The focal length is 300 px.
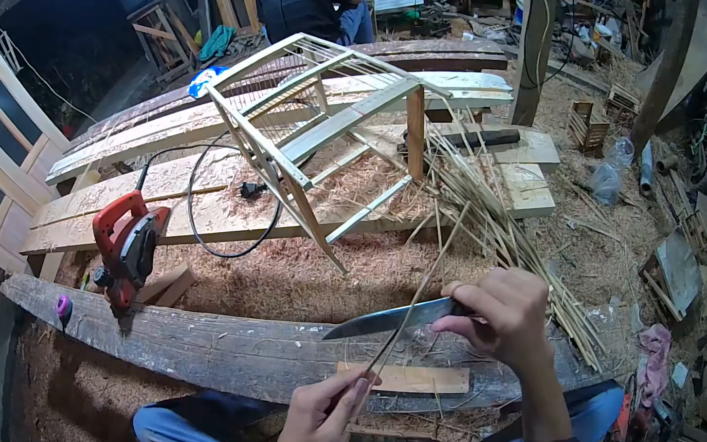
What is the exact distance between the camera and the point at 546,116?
137.4 cm

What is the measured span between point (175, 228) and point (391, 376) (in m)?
0.535

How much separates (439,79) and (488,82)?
14.1 cm

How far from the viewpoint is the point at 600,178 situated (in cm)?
98.6

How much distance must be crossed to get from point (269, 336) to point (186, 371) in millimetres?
168

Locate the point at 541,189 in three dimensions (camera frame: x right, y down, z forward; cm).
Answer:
(37.8, -6.5, 51.3)

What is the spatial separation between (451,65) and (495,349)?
0.959m

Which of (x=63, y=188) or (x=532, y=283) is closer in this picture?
(x=532, y=283)

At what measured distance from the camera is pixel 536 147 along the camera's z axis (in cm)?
56.8

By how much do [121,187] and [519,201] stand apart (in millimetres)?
1019

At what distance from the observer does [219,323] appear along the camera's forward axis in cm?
44.0

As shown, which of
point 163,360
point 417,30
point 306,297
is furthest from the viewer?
point 417,30

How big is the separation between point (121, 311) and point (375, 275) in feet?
2.325

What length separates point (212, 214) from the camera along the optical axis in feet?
1.932

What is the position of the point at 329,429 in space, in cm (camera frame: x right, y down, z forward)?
(-1.8, 19.4, 22.9)

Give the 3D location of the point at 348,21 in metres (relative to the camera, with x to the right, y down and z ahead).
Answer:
(-0.002, -1.031, 1.299)

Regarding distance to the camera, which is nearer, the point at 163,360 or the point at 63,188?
the point at 163,360

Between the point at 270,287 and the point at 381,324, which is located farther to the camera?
the point at 270,287

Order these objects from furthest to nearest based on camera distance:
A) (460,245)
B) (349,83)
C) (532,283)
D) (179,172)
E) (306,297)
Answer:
1. (460,245)
2. (306,297)
3. (349,83)
4. (179,172)
5. (532,283)

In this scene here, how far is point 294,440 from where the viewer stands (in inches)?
8.73

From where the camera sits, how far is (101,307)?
476mm

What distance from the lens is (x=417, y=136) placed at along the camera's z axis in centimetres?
44.0

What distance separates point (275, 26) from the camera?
117.8 centimetres
